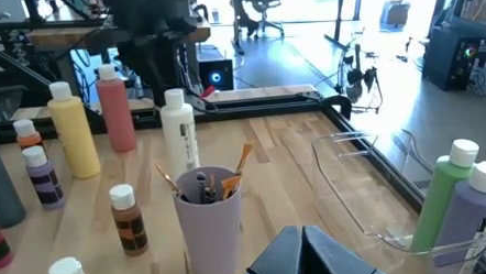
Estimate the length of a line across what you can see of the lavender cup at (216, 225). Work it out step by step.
True size ≈ 6.5 cm
Edge pixels: (180, 225), (239, 225)
Size in the image = 239 − 180 = 59 px
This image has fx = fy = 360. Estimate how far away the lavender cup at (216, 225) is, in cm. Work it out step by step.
Distance = focal length × true size ÷ size in the image = 360 × 6.5 ÷ 59 = 39.7 cm
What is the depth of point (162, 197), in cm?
58.6
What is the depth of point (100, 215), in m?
0.55
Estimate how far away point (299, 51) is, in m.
4.07
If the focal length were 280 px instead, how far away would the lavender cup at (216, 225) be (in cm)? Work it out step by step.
Distance = focal length × true size ÷ size in the image = 280 × 6.5 ÷ 59 = 30.8 cm
